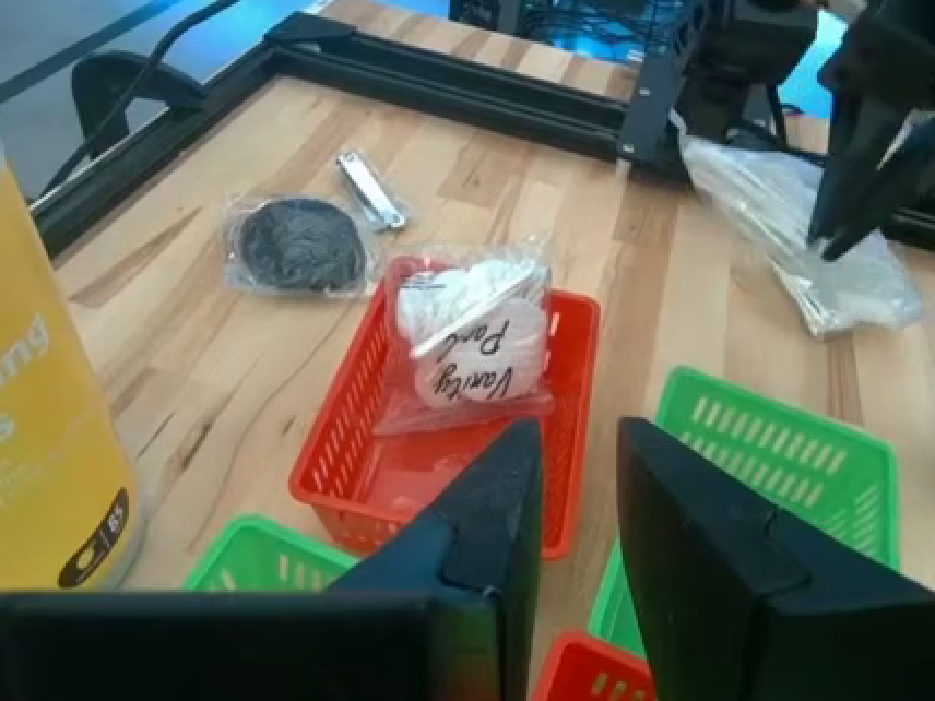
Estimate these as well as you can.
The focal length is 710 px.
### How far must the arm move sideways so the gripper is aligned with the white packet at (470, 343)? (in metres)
0.038 m left

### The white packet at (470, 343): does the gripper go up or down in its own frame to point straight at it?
down

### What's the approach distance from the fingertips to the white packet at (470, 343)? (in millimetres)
230 mm

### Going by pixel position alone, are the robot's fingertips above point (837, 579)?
yes

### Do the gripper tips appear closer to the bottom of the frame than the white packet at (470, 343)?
yes

